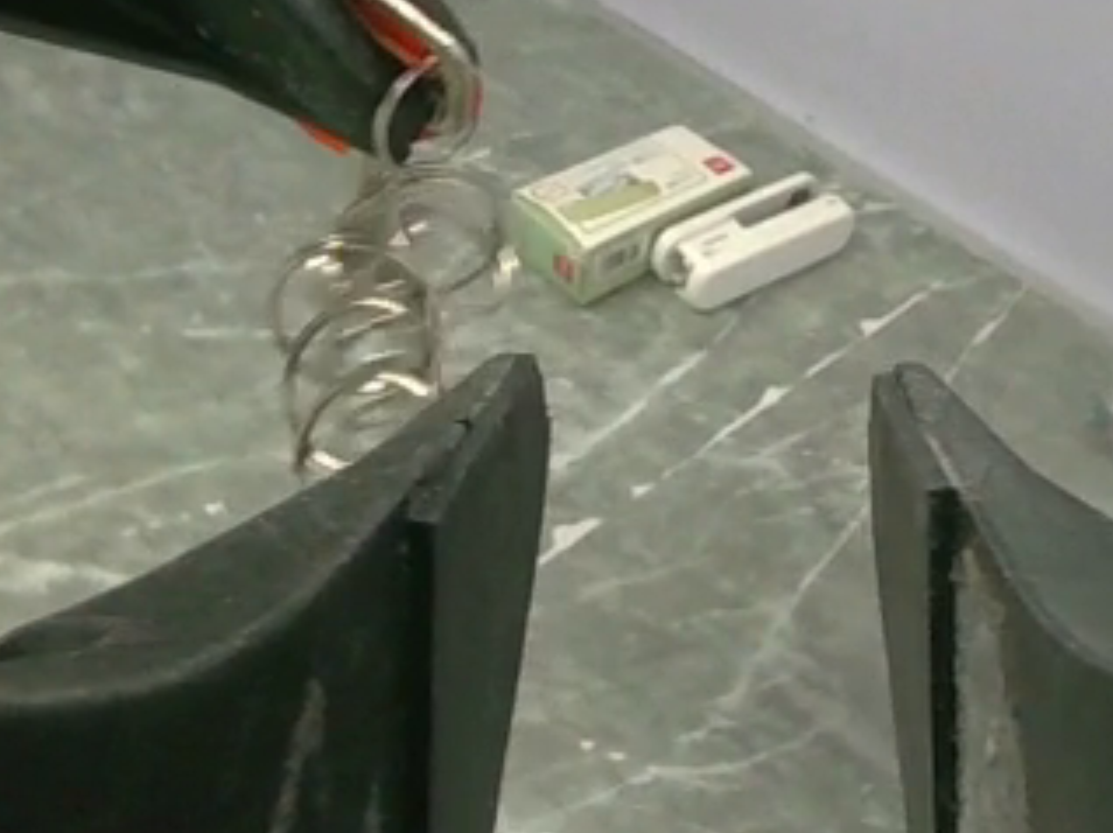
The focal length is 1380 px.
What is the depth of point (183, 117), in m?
0.717
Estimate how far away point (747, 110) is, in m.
0.805
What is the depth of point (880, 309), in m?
0.677
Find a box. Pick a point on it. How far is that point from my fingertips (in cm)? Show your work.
Where the fingertips would meet: at (732, 373), depth ≈ 14.9 cm
Box: at (589, 218), depth ≈ 64.1 cm
Ahead = object depth − fingertip depth = 64.1 − 14.9 = 49.2 cm
Right of the fingertips ≈ -7.7 cm
Down from the fingertips ≈ -1.6 cm
Straight-line distance = √(ahead² + right² + down²) = √(49.2² + (-7.7)² + (-1.6)²) = 49.8 cm
